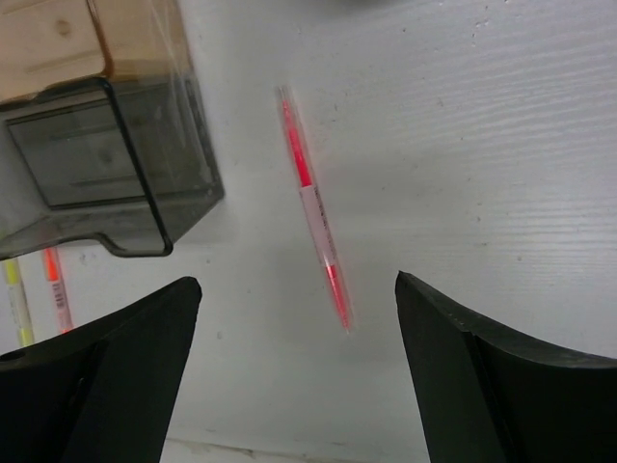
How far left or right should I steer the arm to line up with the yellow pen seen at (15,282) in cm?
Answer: 24 centimeters left.
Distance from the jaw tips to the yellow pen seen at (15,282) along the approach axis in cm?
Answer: 9 centimeters.
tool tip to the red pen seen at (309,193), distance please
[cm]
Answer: 8 centimeters.
